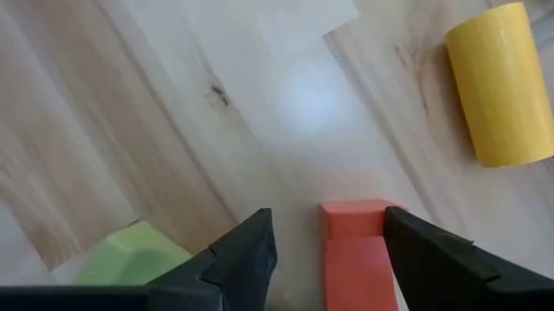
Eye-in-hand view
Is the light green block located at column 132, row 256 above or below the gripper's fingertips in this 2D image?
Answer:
The light green block located at column 132, row 256 appears below the gripper's fingertips in the 2D image.
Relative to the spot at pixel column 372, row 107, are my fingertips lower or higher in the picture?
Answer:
The fingertips are lower in the picture.
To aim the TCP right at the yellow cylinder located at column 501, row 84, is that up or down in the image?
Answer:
The answer is up.
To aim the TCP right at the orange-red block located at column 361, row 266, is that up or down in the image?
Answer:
The answer is down.
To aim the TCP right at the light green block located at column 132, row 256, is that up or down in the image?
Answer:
The answer is down.
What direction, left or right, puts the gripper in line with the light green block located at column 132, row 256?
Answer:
Easy: left.
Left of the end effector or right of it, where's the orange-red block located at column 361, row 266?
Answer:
My answer: right.
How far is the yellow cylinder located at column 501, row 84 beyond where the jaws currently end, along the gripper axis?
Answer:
Around 2.2cm forward.
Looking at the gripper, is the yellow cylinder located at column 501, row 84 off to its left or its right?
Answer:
For the yellow cylinder located at column 501, row 84, it's right.
